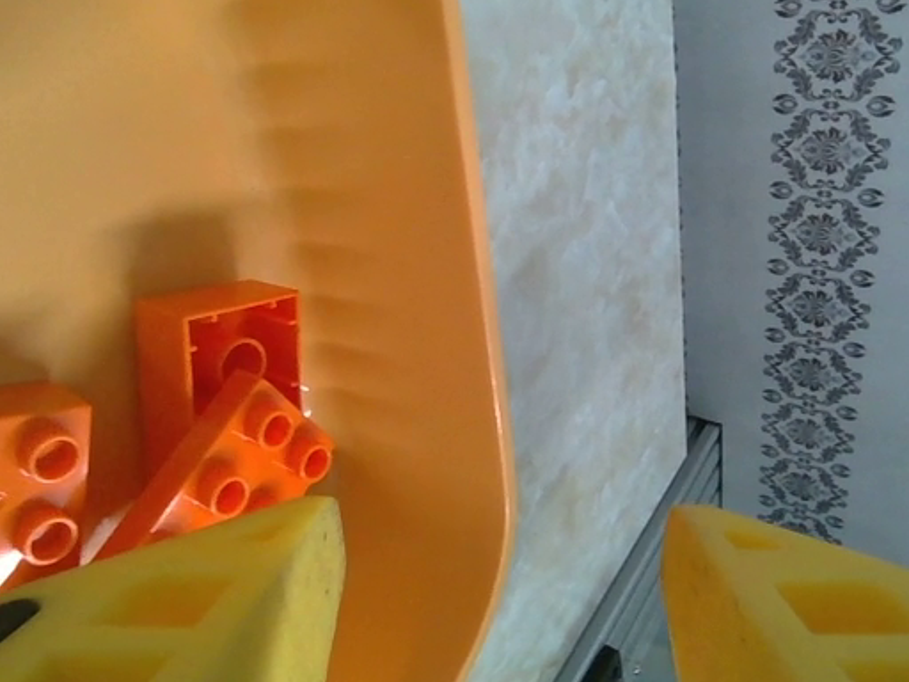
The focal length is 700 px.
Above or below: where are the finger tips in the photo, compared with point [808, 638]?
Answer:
Above.
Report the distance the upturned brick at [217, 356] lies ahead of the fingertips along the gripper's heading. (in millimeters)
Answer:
62 mm.
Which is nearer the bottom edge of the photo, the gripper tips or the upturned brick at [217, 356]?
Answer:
The gripper tips.
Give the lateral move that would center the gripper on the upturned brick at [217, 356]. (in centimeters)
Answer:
Left 6.4 cm.
